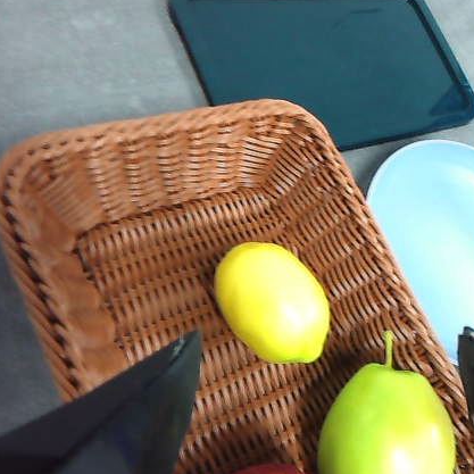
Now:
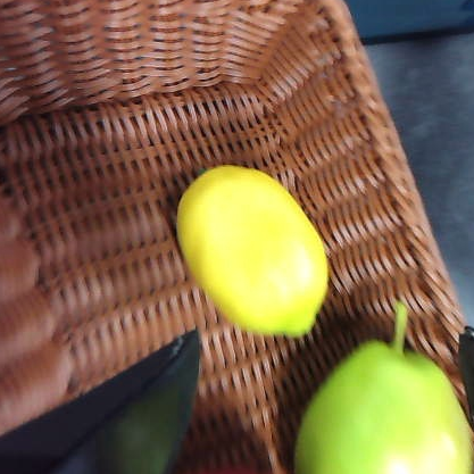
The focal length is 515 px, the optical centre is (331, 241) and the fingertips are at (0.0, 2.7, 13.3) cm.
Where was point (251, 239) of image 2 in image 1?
[271, 290]
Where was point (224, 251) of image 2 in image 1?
[252, 300]
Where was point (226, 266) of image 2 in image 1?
[254, 311]
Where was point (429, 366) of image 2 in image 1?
[415, 374]
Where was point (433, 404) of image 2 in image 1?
[421, 399]
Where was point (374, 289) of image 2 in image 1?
[367, 328]
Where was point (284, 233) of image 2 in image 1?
[295, 283]
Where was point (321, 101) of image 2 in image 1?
[312, 192]
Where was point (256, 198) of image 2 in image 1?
[272, 260]
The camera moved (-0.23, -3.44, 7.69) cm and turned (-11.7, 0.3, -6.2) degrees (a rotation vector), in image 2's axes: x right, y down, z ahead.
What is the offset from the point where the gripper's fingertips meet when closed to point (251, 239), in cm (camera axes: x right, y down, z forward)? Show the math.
Match in image 1: (271, 290)
Lens distortion: small
Corrected for the turn = (271, 290) rotated by (11.7, -0.3, 6.2) degrees = (269, 178)
Disparity in y = 178 - 239 = -61 px
Pixels from centre = 178 - 241 = -63 px
Depth = (focal length * move down - pixels from centre * move ahead) / disparity = (515 * (-3.44) - (-63) * 7.69) / (-61) = (-1771.6 - (-484.47)) / (-61) = -1287.13 / (-61) = 21.1 cm
Right of the camera = (x - centre x) * depth / focal length = (251 - 331) * 21.1 / 515 = -3.3 cm
Down from the camera = (y - centre y) * depth / focal length = (239 - 241) * 21.1 / 515 = -0.1 cm
Offset = (right, down, depth) - fingertips = (-3.3, -0.1, 21.1) - (0.0, 2.7, 13.3) = (-3.3, -2.8, 7.8) cm
Between the fingers? no
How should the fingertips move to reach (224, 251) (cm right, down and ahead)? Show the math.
Match in image 1: (252, 300)
Lens distortion: small
Corrected for the turn = (252, 300) rotated by (11.7, -0.3, 6.2) degrees = (249, 186)
Disparity in y = 186 - 251 = -65 px
Pixels from centre = 186 - 241 = -55 px
Depth = (focal length * move down - pixels from centre * move ahead) / disparity = (515 * (-3.44) - (-55) * 7.69) / (-65) = (-1771.6 - (-422.95)) / (-65) = -1348.65 / (-65) = 20.7 cm
Right of the camera = (x - centre x) * depth / focal length = (224 - 331) * 20.7 / 515 = -4.3 cm
Down from the camera = (y - centre y) * depth / focal length = (251 - 241) * 20.7 / 515 = 0.4 cm
Offset = (right, down, depth) - fingertips = (-4.3, 0.4, 20.7) - (0.0, 2.7, 13.3) = (-4.3, -2.3, 7.4) cm
Between the fingers? no
